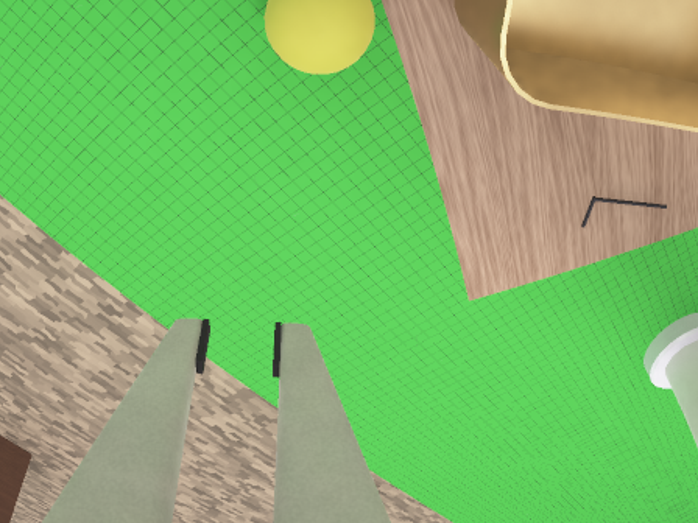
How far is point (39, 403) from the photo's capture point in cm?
154.2

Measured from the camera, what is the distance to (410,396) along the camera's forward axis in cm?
52.3

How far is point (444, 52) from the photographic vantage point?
1.053 ft

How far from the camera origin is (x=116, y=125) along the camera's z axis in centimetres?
33.5

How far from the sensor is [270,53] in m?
0.315

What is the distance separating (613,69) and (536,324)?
0.749ft

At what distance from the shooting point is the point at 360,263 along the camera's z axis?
1.373ft

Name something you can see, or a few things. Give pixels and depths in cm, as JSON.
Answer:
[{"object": "ball", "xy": [320, 19], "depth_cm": 25.1}, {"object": "hex key", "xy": [617, 201], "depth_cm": 39.4}]

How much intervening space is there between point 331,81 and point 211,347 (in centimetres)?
24.9

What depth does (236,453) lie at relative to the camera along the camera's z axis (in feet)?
5.637

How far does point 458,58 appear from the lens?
0.324 meters

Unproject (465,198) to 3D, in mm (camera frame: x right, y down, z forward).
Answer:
(79, -42, 388)

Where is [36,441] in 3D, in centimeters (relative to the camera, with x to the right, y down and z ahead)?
(-103.0, 62.2, 167.8)
